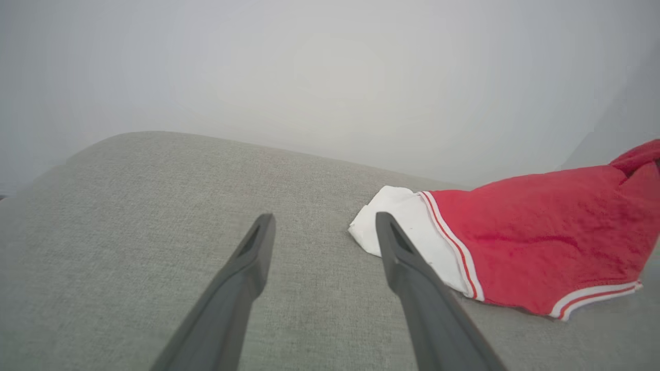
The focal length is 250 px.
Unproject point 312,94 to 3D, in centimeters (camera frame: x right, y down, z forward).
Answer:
(-3.5, -17.2, 52.2)

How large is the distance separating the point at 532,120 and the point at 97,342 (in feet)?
2.55

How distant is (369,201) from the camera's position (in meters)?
0.33

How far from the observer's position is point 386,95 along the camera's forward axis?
0.53 m

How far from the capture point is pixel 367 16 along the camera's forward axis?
0.44 meters

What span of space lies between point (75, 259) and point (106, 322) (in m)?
0.07

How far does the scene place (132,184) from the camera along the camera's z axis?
0.930 ft

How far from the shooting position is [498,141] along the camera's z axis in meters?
0.59

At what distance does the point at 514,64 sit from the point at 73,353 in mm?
723

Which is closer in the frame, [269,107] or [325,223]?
[325,223]

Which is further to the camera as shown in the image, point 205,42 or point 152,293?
point 205,42

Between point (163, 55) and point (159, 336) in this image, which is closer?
point (159, 336)

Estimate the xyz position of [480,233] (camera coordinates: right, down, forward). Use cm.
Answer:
(17.0, 6.4, 28.6)

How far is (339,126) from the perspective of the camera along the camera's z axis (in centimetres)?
56.1

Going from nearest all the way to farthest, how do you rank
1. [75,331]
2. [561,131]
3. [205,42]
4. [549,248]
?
[75,331], [549,248], [205,42], [561,131]

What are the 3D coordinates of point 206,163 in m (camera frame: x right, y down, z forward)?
(-0.166, -0.019, 0.341)

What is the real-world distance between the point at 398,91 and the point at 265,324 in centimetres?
48.1

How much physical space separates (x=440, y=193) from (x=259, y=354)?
28.8 centimetres

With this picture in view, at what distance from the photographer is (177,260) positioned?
209 mm

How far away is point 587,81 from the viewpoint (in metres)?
0.52

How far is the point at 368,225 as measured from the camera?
0.27m

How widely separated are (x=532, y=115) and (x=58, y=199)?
0.82m

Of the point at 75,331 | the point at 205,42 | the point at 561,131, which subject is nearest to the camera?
the point at 75,331
